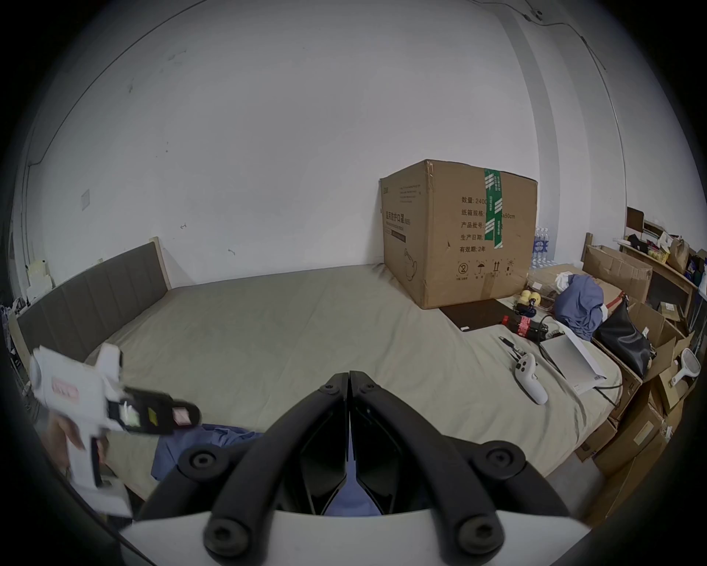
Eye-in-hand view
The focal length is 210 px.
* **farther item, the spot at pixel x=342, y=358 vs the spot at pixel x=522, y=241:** the spot at pixel x=522, y=241
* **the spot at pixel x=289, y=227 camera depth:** 112.8 cm
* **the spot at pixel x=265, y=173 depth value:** 99.5 cm
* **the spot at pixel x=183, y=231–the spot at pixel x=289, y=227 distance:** 72.8 cm
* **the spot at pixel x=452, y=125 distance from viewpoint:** 97.8 cm
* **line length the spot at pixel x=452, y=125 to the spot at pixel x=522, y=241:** 89.6 cm
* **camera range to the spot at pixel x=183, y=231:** 102.6 cm
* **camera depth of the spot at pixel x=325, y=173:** 104.5 cm
